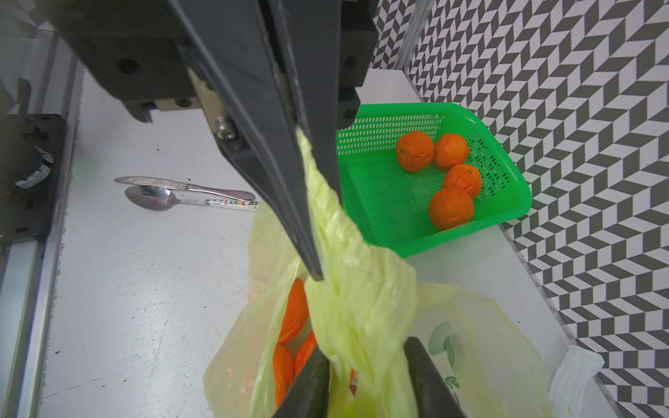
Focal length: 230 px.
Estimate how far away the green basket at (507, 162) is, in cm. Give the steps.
True span: about 27.4 cm
Opposite edges: (403, 103), (451, 240)
Span in the image = sqrt((451 - 403)^2 + (240 - 103)^2) = 145 px
Depth = focal length * true span / span in the image = 230 * 27.4 / 145 = 43.5 cm
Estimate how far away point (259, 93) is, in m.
0.066
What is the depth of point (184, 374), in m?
0.268
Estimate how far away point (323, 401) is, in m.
0.076
